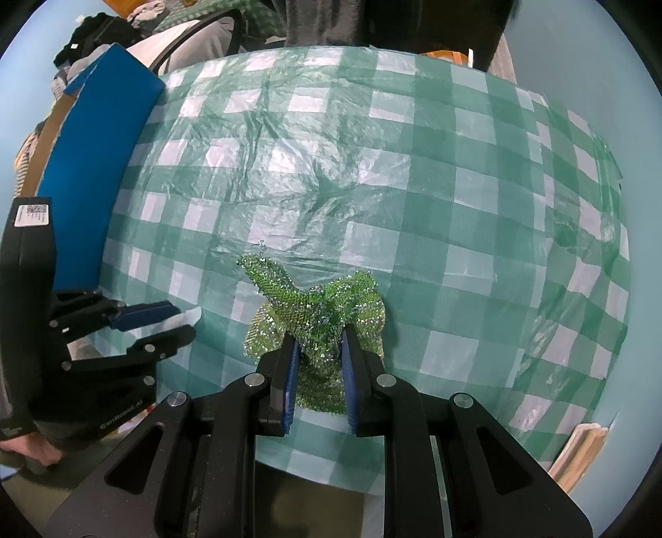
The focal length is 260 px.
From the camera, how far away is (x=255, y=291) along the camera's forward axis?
18.0cm

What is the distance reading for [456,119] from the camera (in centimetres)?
15.8

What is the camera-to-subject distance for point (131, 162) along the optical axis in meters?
0.230

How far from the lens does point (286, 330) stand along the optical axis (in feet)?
0.357

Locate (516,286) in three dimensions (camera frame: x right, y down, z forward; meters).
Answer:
(0.137, 0.013, 0.139)

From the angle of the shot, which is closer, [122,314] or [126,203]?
[122,314]

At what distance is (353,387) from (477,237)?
135mm

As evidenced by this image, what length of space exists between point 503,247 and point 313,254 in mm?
135

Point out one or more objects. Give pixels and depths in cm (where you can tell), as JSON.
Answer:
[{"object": "blue board", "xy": [95, 174]}, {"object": "glittery green sequin cloth", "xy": [314, 306], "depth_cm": 11.8}]

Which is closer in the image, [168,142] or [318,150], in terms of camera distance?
[318,150]

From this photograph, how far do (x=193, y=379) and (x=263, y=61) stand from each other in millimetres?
319

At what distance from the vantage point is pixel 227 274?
0.186m

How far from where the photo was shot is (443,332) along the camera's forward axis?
0.492 ft

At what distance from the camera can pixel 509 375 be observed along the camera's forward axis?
13.3cm

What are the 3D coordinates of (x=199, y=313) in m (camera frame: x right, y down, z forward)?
(-0.097, 0.037, 0.187)

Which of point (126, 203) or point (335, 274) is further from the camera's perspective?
point (126, 203)

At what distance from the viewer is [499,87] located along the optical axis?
148 mm

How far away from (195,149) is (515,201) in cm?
27.9
